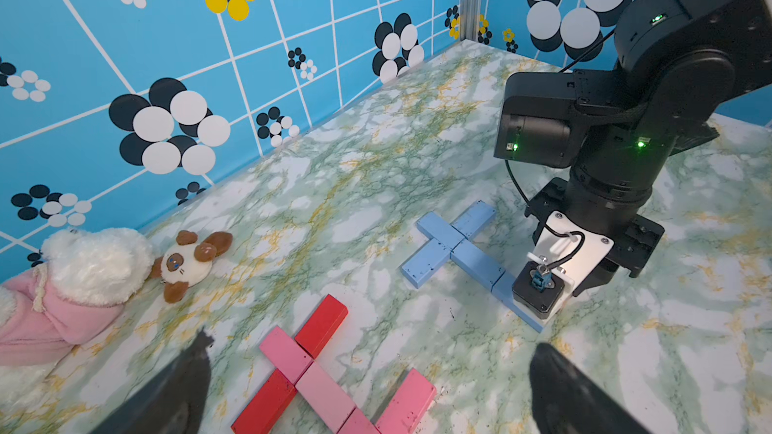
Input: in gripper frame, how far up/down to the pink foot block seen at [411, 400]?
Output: The up/down move of the end effector in its own frame that lines it up with the pink foot block seen at [411, 400] is 9.3 inches down.
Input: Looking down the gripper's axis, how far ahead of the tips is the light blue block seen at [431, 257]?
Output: About 10.5 inches.
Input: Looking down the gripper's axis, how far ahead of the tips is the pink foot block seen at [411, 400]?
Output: About 5.0 inches.
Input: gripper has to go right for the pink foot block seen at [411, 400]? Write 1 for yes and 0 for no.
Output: 1
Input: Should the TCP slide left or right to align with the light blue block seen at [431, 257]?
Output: The light blue block seen at [431, 257]? right.
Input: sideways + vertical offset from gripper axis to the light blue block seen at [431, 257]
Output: The gripper should go 3.4 inches right and 7.5 inches down.
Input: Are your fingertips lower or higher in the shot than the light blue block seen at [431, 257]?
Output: In the shot, the fingertips appear lower than the light blue block seen at [431, 257].
